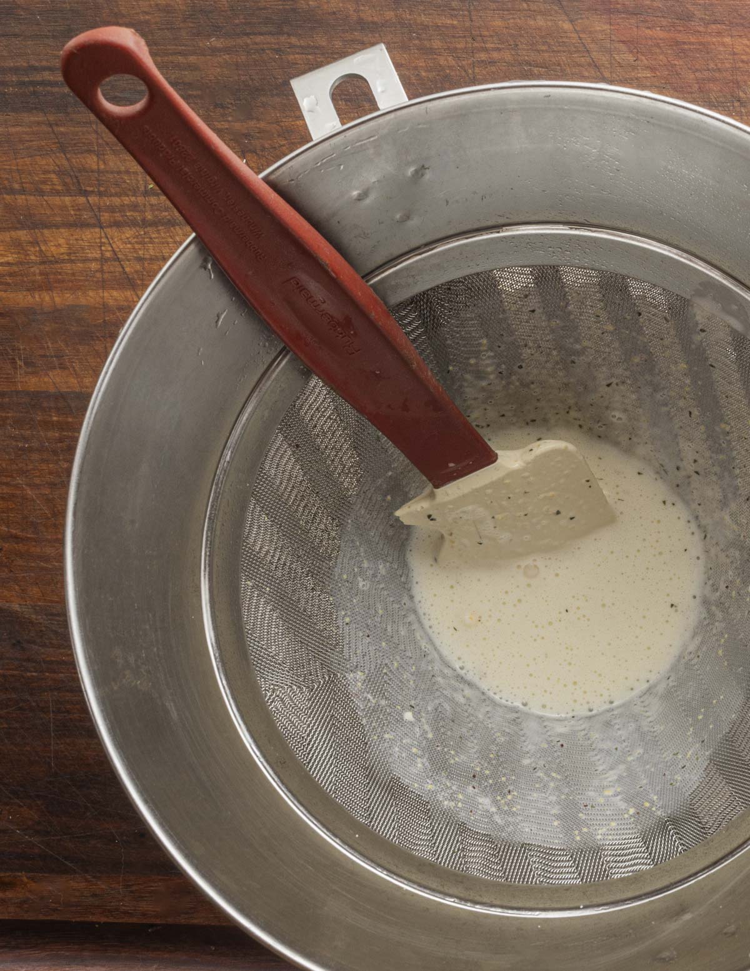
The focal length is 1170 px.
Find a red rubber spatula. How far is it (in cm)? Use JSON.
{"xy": [282, 268], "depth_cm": 39.3}
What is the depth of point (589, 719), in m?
0.48
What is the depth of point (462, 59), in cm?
47.6
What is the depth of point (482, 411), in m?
0.49
